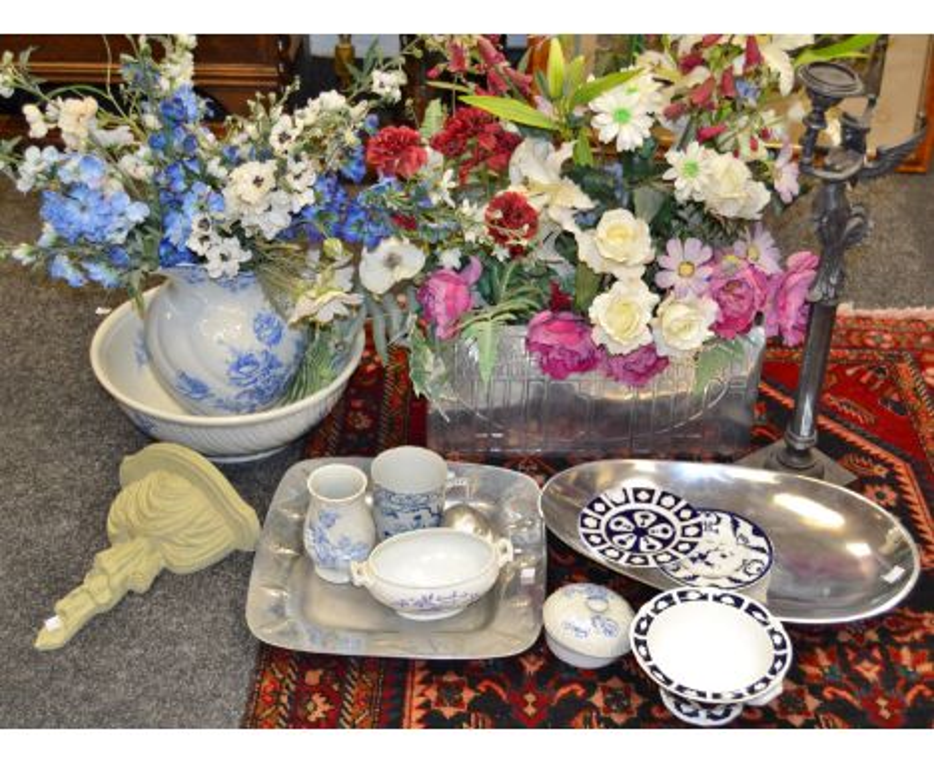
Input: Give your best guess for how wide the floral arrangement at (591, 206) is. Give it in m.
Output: About 0.61 m across.
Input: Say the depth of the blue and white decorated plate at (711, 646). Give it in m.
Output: 2.68 m or so.
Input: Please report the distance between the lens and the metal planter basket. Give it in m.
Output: It's about 3.07 m away.
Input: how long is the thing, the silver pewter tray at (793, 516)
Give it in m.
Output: Estimated 0.54 m.
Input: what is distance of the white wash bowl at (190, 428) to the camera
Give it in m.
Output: It's 2.97 m away.
